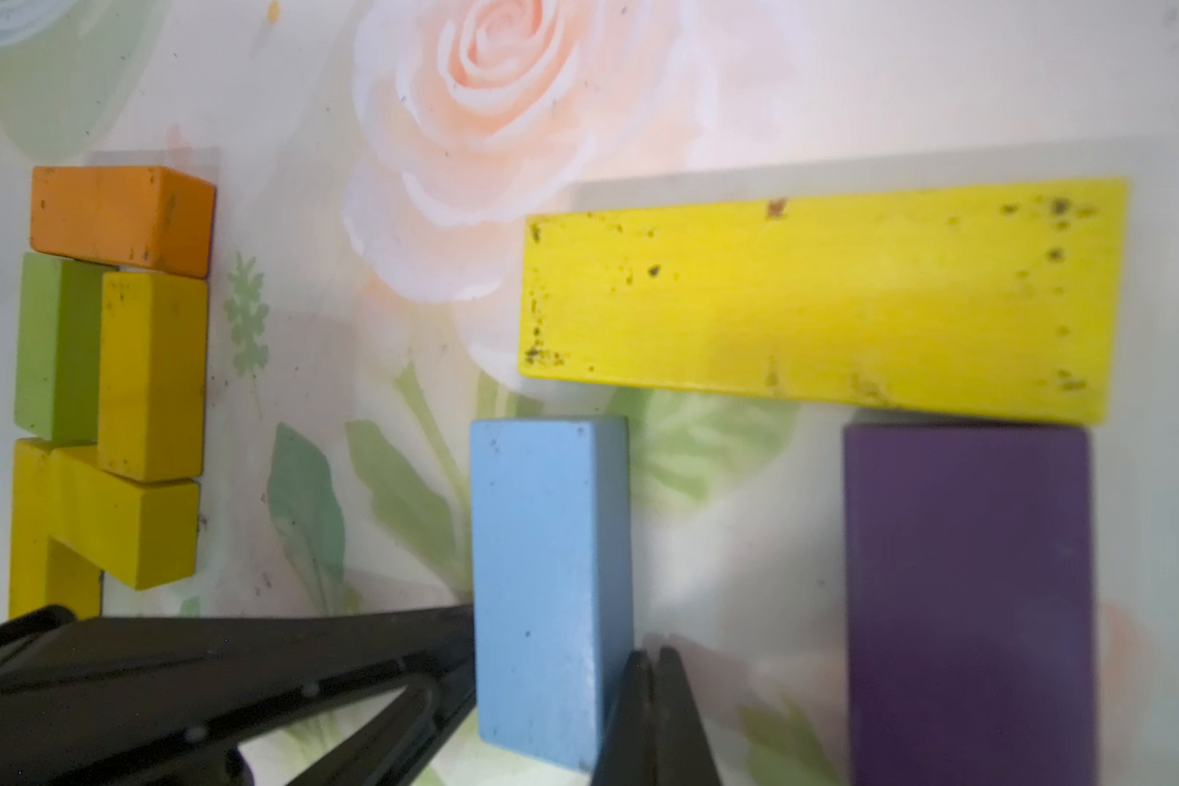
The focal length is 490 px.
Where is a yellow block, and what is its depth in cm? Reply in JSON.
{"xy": [820, 296], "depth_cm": 7.2}
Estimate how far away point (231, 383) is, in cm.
15.4
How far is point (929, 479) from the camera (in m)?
0.068
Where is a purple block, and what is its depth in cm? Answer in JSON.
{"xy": [964, 598], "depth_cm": 6.6}
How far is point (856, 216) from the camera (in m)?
0.070
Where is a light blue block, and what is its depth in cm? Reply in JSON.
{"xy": [548, 582], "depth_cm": 9.1}
